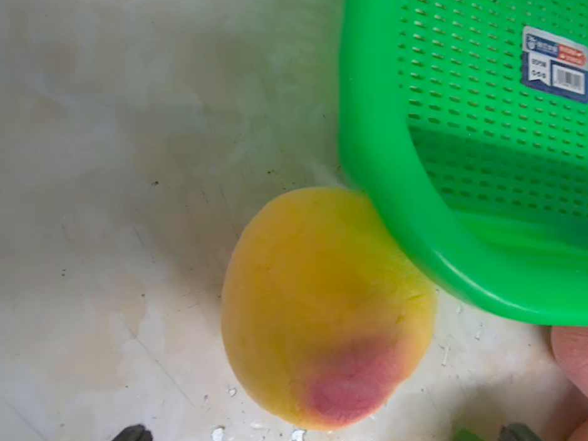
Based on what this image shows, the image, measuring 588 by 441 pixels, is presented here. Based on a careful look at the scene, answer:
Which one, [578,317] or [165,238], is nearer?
[578,317]

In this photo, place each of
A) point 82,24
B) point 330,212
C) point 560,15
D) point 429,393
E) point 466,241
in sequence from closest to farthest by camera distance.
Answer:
point 466,241
point 330,212
point 82,24
point 429,393
point 560,15

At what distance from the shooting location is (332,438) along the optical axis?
19.2 cm

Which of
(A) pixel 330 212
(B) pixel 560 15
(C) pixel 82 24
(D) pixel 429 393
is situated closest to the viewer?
(A) pixel 330 212

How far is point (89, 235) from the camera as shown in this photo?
16.7 cm

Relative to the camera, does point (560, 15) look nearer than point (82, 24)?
No

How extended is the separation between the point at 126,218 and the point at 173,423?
79mm

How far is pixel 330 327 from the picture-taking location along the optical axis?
0.387 feet

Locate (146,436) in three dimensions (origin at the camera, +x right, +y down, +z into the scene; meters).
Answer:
(-0.033, 0.046, 0.098)

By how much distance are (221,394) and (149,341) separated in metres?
0.036

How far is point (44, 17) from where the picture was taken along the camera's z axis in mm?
166

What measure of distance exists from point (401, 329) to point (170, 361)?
0.324 ft

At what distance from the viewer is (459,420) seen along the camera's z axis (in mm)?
212

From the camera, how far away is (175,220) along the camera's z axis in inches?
6.95

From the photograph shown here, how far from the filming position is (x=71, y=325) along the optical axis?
164 millimetres

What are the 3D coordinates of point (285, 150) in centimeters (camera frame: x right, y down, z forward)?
(-0.3, -3.0, 19.2)

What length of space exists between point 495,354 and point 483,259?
144 millimetres

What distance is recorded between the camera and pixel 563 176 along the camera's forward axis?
23.8 cm

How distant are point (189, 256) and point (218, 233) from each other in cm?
1.5

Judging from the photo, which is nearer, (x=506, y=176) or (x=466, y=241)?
(x=466, y=241)

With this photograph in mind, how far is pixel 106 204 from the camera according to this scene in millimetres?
169

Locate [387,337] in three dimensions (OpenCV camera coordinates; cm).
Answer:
(2.8, 3.2, 12.0)

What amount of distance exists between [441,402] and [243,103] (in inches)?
6.59
